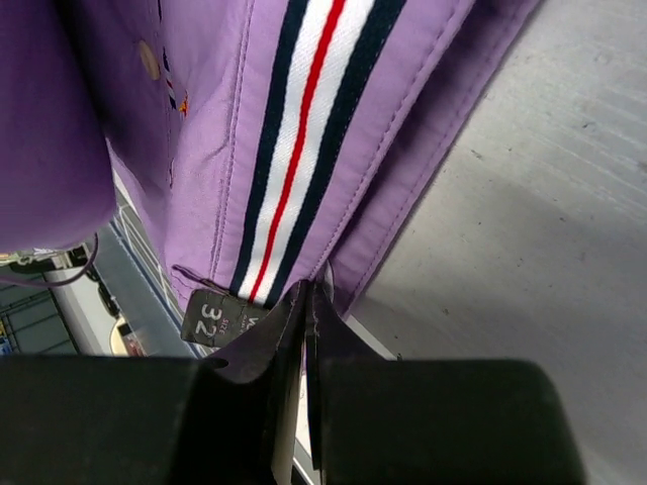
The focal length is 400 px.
In this image, the size tag sits on the gripper's left.
The lateral offset of the button from the gripper fingertips is 6.5 cm left.
In the gripper's forward direction, the gap from the tips to the button measures 7.7 cm.
To grasp the purple fabric at (57, 191), the jaws have to slide left.
Counting only the direction the gripper points, the purple fabric at (57, 191) is ahead of the jaw tips by 4.6 cm.
The depth at the size tag is 17.3 cm.
